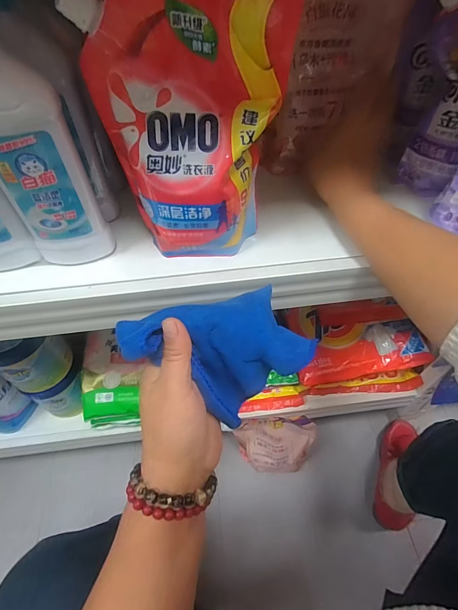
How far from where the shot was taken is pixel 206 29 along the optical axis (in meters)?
0.242

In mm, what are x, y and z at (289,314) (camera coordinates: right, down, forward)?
(132, 19, 735)

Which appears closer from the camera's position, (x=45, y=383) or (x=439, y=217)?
(x=439, y=217)

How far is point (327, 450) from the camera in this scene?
0.832 meters

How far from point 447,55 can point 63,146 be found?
0.384 metres

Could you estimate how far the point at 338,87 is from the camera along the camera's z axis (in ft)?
1.359

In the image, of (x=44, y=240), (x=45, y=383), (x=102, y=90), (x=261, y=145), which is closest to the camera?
(x=102, y=90)

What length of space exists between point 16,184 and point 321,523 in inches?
33.38

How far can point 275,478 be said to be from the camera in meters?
0.811

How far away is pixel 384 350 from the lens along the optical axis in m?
0.686

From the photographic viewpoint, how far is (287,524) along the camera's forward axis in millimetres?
765

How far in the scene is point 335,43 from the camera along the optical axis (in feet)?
1.269

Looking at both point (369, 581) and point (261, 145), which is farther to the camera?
point (369, 581)

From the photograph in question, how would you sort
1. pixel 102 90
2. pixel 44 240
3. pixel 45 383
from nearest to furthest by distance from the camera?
pixel 102 90 → pixel 44 240 → pixel 45 383

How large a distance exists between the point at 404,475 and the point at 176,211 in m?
0.625

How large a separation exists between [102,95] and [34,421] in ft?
2.238

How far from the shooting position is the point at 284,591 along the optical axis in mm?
697

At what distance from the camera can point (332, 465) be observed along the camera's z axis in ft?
2.679

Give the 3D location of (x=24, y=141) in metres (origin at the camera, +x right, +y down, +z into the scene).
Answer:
(-0.168, -0.134, 0.274)

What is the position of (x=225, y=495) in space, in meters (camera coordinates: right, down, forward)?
(-0.007, 0.433, 0.786)

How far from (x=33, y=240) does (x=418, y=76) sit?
491mm

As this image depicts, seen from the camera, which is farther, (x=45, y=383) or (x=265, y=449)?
(x=265, y=449)

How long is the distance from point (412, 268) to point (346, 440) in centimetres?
65.9
